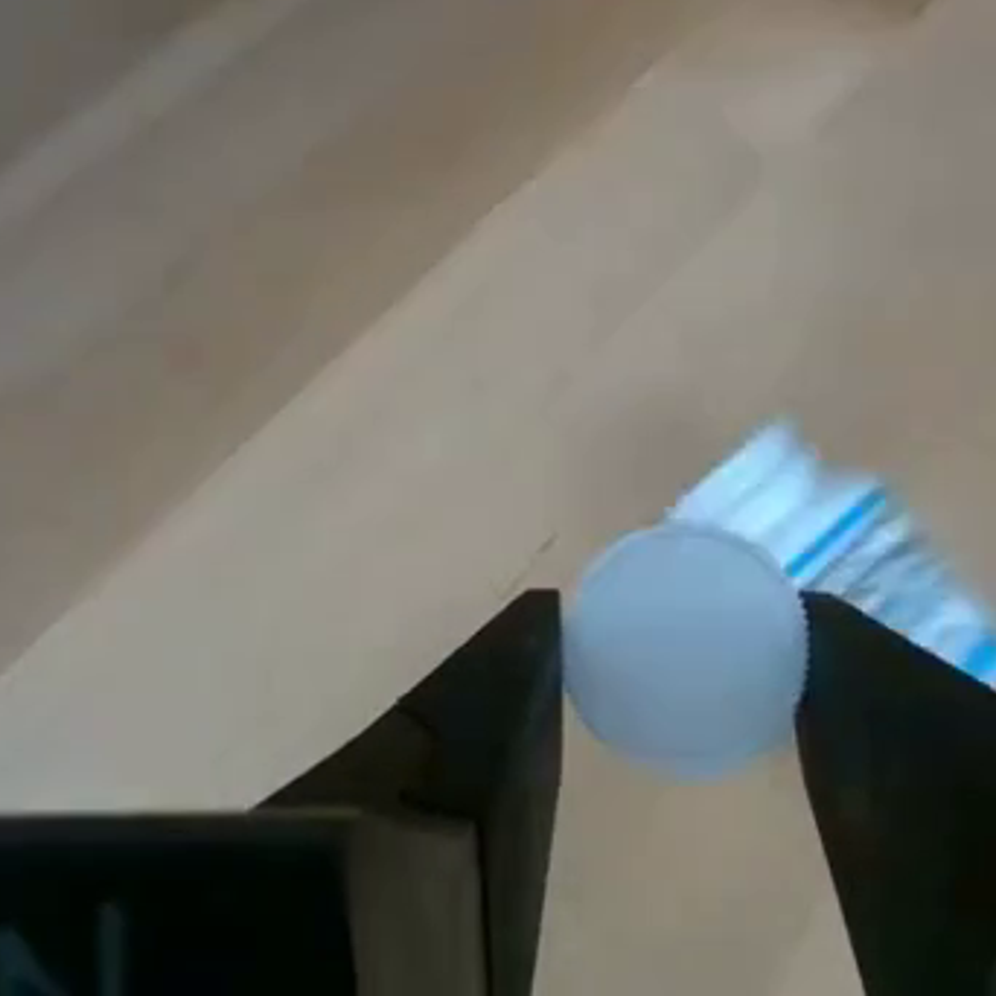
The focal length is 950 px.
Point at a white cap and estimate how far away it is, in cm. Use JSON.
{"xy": [682, 607], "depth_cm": 9.9}
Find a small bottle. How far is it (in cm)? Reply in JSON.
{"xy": [831, 525], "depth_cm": 21.8}
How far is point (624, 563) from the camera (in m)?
0.099
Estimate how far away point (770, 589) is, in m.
0.098
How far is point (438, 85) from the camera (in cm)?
25.8
